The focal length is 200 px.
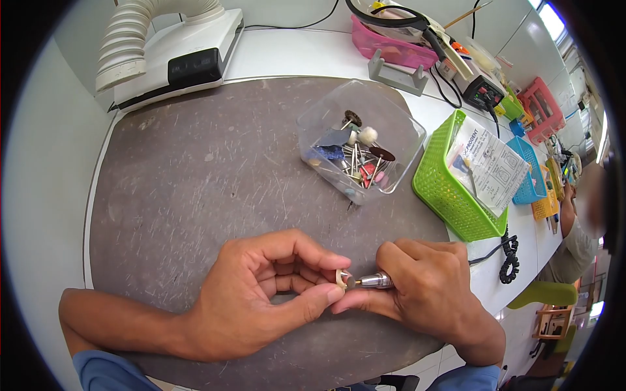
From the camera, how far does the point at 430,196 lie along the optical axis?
7.82 inches

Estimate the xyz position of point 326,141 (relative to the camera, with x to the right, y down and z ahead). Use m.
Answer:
(0.017, -0.066, 0.206)

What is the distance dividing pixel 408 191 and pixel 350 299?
14.4cm

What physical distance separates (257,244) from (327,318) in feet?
0.355

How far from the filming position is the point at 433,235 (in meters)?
0.204

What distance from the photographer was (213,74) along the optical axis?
18.9 cm

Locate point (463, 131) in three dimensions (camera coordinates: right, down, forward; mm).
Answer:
(186, -89, 180)

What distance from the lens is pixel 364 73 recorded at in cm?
27.4

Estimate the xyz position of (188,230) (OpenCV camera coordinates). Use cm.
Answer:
(-12.2, 2.6, 17.4)

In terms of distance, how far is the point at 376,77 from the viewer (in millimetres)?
259

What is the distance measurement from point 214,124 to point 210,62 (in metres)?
0.084

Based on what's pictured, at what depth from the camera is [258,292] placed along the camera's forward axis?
0.390ft

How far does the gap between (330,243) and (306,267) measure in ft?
0.146

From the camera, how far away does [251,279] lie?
0.383 ft

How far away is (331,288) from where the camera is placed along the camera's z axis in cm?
12.4

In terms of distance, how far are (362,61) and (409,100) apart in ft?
0.356

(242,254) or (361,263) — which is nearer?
(242,254)

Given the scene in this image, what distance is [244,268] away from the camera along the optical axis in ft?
0.376

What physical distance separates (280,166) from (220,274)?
127mm
